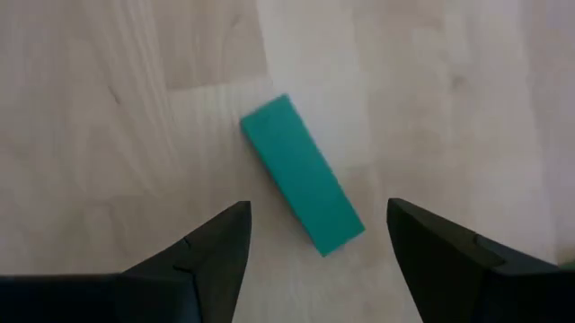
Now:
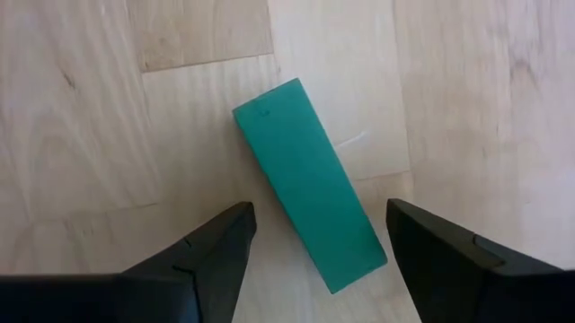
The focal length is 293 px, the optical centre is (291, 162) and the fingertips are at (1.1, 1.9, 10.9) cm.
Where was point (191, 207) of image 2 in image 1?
[207, 194]
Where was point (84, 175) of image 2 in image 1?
[123, 167]
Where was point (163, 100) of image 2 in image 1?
[184, 111]
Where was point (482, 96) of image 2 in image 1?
[430, 105]
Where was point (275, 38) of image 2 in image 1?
[269, 64]
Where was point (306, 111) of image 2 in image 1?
[296, 119]
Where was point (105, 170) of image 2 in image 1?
[139, 164]
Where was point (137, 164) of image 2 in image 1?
[164, 160]
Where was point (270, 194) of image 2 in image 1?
[270, 183]
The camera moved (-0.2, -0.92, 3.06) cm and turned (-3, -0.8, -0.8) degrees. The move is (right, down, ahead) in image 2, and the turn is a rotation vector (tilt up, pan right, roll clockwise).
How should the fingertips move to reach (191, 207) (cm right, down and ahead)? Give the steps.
Same point in image 1: (207, 194)
Lens distortion: small
With the camera's turn undone = (207, 194) rotated by (3, 0.8, 0.8) degrees = (211, 177)
Disparity in y = 177 - 207 = -30 px
Pixels from centre = 177 - 162 = 15 px
Depth = (focal length * move down - pixels from centre * move ahead) / disparity = (293 * (-0.92) - 15 * 3.06) / (-30) = (-269.56 - 45.9) / (-30) = -315.46 / (-30) = 10.5 cm
Right of the camera = (x - centre x) * depth / focal length = (191 - 291) * 10.5 / 293 = -3.6 cm
Down from the camera = (y - centre y) * depth / focal length = (207 - 162) * 10.5 / 293 = 1.6 cm
Offset = (right, down, depth) - fingertips = (-3.6, 1.6, 10.5) - (1.1, 1.9, 10.9) = (-4.7, -0.3, -0.4) cm
Is that point where the fingertips would close? maybe
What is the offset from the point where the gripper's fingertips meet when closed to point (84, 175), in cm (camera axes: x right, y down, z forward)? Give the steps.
Same point in image 1: (123, 167)
Lens distortion: small
With the camera's turn undone = (123, 167) rotated by (3, 0.8, 0.8) degrees = (128, 149)
Disparity in x = 128 - 84 = 44 px
Pixels from centre = 128 - 291 = -163 px
Depth = (focal length * move right - pixels from centre * move ahead) / disparity = (293 * (-0.2) - (-163) * 3.06) / 44 = (-58.6 - (-498.78)) / 44 = 440.18 / 44 = 10.0 cm
Right of the camera = (x - centre x) * depth / focal length = (84 - 291) * 10.0 / 293 = -7.1 cm
Down from the camera = (y - centre y) * depth / focal length = (175 - 162) * 10.0 / 293 = 0.4 cm
Offset = (right, down, depth) - fingertips = (-7.1, 0.4, 10.0) - (1.1, 1.9, 10.9) = (-8.2, -1.5, -0.9) cm
Is that point where the fingertips would close? no
